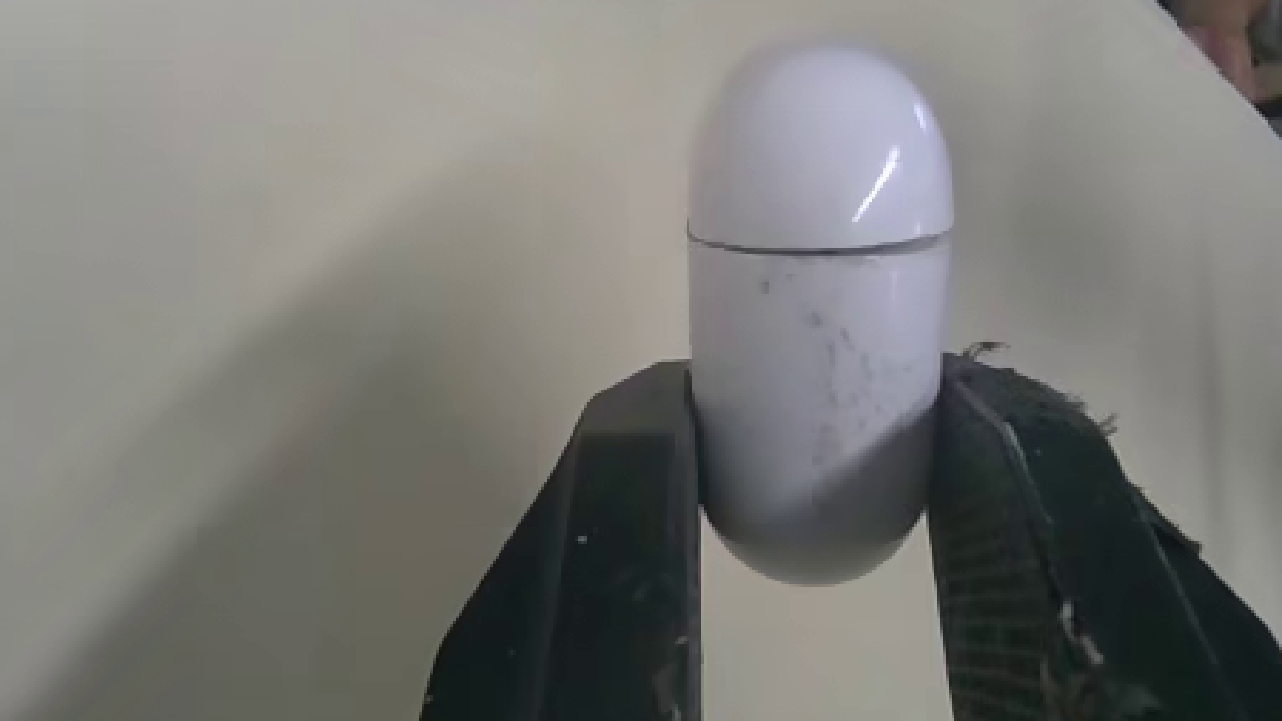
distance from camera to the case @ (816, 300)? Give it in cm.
About 8.0cm.
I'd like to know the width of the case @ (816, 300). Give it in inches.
It measures about 0.8in.
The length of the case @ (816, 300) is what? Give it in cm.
It's about 4.1cm long.
